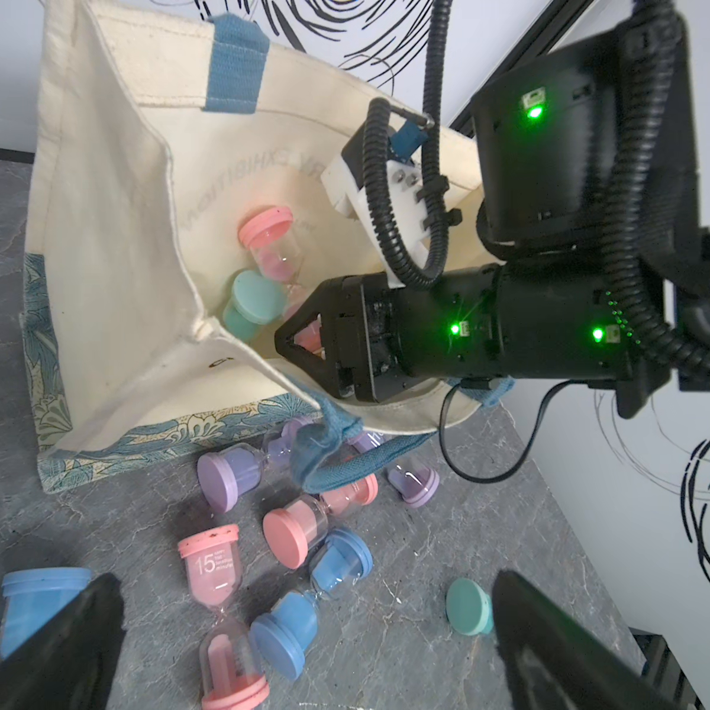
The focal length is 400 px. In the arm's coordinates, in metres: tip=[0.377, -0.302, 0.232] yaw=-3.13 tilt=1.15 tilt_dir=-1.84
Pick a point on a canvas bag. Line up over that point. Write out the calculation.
Canvas bag: pixel (110, 246)
Spot straight below the gripper: (122, 623)
Offset right in the picture: about -0.067 m
Offset up in the picture: about 0.118 m
Picture right, in the arm's axes = (cos(yaw), sin(yaw)) = (cos(-3.13), sin(-3.13)) = (-1.000, -0.012)
Picture up, in the arm's axes = (-sin(yaw), cos(yaw)) = (0.012, -1.000)
Move = offset right * picture right + offset up * picture up = -0.067 * (-1.000, -0.012) + 0.118 * (0.012, -1.000) = (0.068, -0.117) m
Goal = tip + move = (0.377, -0.302) + (0.068, -0.117) = (0.445, -0.419) m
Distance to move = sqrt(0.068^2 + (-0.117)^2) = 0.135 m
Lined up already (within 0.02 m)? 0.135 >= 0.02, so no
